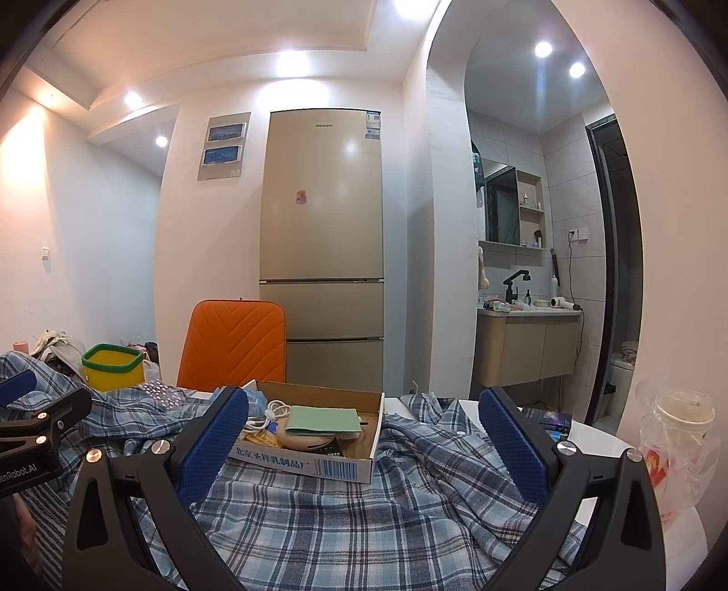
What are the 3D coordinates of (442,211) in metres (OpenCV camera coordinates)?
(0.370, -0.448, 1.229)

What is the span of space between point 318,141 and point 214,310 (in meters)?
0.836

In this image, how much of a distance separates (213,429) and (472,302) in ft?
4.383

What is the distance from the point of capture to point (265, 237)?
3.518 ft

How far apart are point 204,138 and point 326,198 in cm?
121.5

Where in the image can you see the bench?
[592,432]

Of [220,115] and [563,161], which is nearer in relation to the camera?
[220,115]

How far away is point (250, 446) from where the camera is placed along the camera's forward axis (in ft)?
0.943

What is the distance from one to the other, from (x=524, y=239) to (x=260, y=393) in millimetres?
1965

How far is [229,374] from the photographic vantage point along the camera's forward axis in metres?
0.698

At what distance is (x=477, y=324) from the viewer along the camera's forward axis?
140.8cm

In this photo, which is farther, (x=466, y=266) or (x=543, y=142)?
(x=543, y=142)

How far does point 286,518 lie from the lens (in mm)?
212

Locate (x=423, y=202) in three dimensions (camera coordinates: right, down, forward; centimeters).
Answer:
(31.1, -54.3, 135.8)

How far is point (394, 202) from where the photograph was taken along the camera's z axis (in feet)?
5.379

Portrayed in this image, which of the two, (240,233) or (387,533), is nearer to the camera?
(387,533)

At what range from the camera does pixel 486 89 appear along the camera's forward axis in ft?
4.464

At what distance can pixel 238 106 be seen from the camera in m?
1.425
